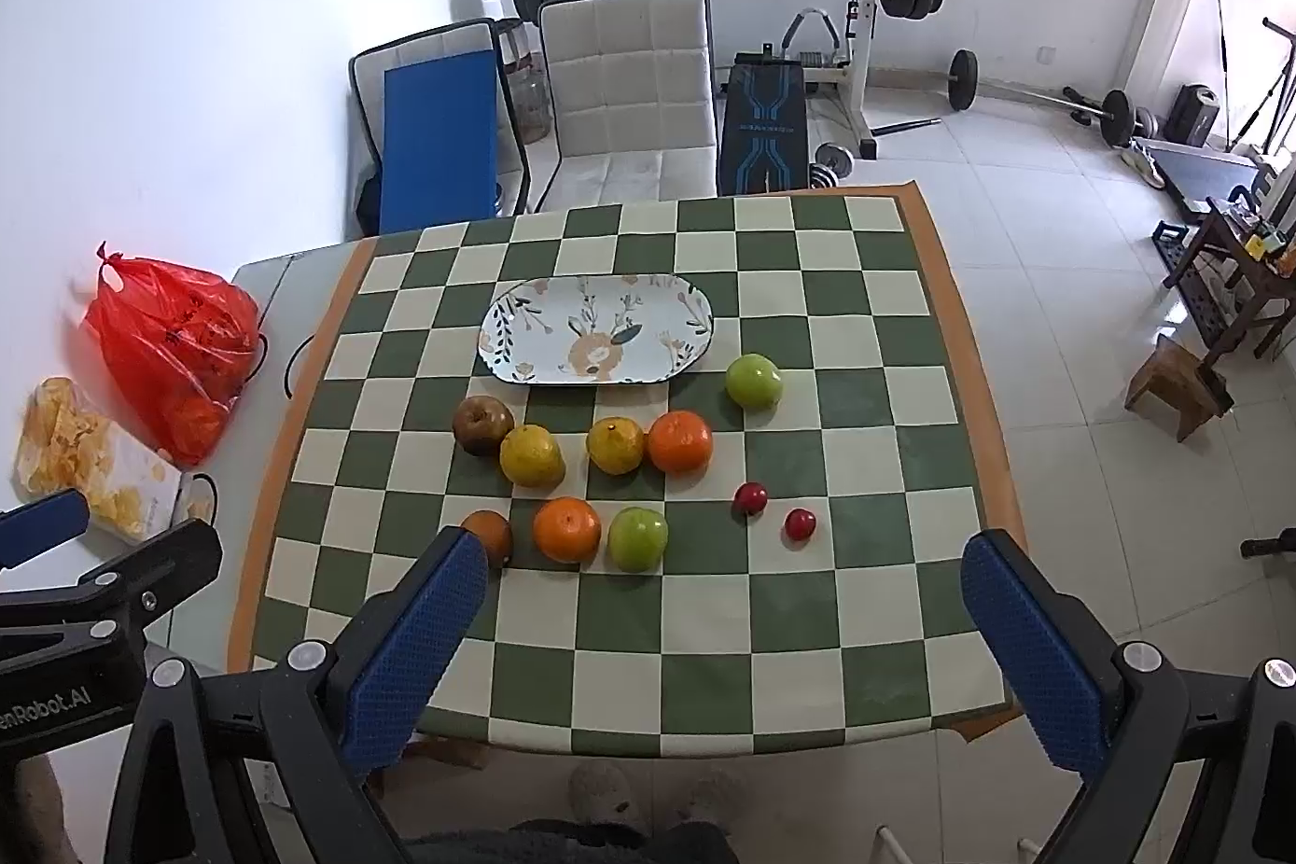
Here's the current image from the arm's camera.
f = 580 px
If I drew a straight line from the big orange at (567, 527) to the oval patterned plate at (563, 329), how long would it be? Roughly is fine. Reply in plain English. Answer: The vector from the big orange at (567, 527) to the oval patterned plate at (563, 329) has a length of 257mm.
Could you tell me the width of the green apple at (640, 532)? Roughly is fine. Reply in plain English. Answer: The green apple at (640, 532) is roughly 52mm across.
